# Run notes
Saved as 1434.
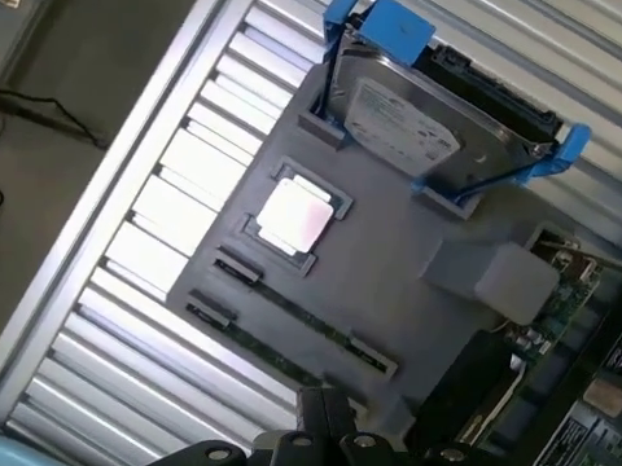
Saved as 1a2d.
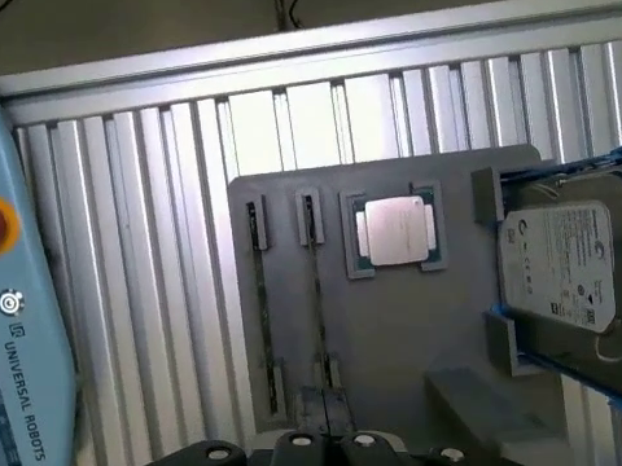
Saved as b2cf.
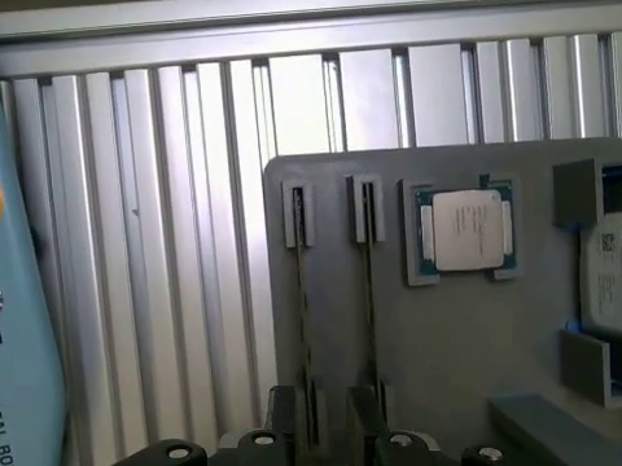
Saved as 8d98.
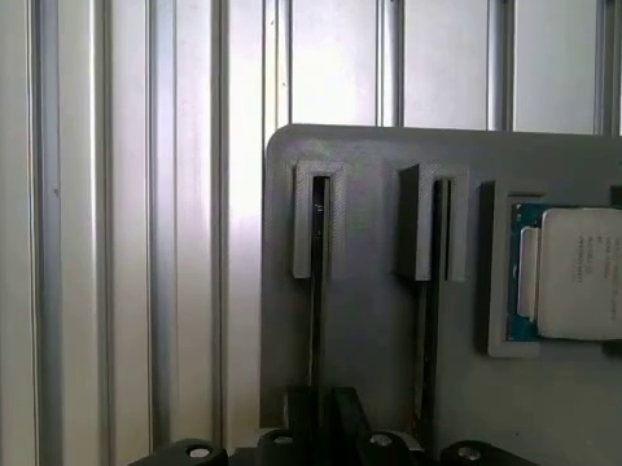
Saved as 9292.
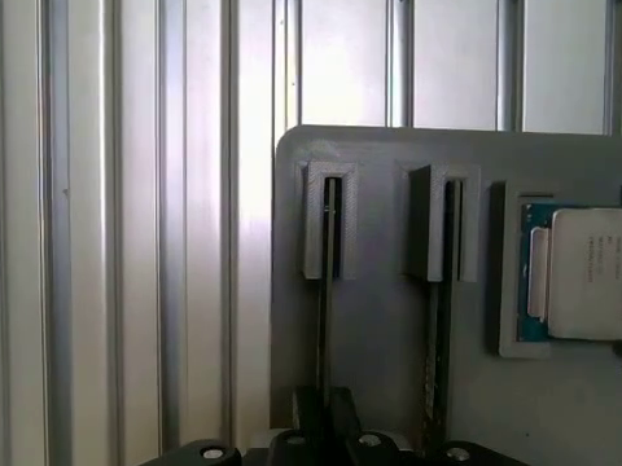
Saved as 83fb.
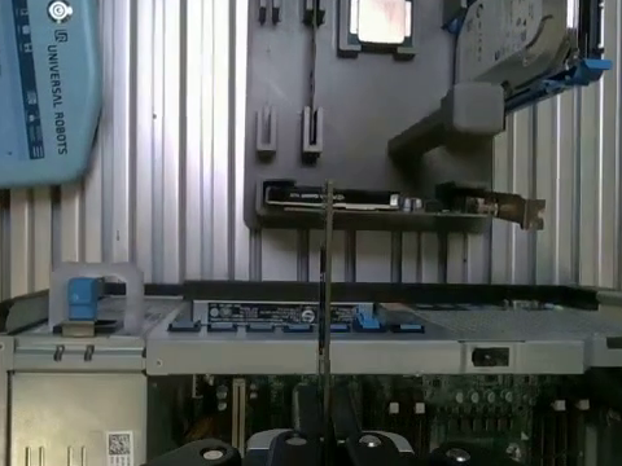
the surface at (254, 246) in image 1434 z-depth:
0.36 meters
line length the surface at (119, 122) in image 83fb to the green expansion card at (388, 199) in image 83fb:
0.22 meters
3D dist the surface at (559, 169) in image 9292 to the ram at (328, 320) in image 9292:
0.09 meters
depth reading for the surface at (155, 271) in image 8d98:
0.17 meters
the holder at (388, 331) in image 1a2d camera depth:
0.34 meters
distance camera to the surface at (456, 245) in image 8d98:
0.15 meters
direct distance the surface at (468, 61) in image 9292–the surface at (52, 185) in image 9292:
0.15 meters
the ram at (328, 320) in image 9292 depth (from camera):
0.17 meters
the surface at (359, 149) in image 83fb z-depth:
0.42 meters
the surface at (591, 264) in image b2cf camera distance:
0.28 meters
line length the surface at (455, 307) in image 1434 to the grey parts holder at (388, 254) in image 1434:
0.06 meters
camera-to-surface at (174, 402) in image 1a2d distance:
0.34 meters
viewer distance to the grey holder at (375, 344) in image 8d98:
0.17 meters
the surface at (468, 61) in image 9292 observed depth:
0.18 meters
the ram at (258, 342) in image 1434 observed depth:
0.36 meters
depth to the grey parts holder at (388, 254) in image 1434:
0.36 meters
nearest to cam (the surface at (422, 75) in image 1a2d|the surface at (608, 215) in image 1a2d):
the surface at (608, 215) in image 1a2d
